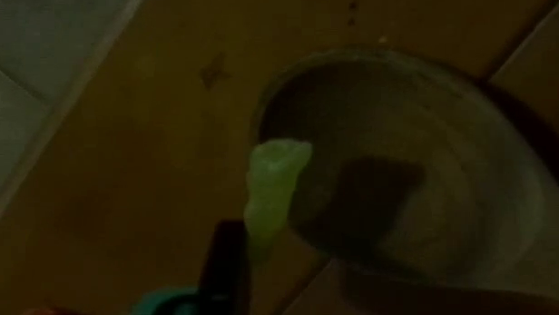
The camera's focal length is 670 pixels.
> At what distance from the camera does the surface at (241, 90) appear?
The surface at (241, 90) sits about 0.173 meters away.
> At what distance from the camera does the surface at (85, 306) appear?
The surface at (85, 306) sits about 0.202 meters away.
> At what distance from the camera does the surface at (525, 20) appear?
The surface at (525, 20) sits about 0.156 meters away.
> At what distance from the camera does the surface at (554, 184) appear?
The surface at (554, 184) sits about 0.163 meters away.
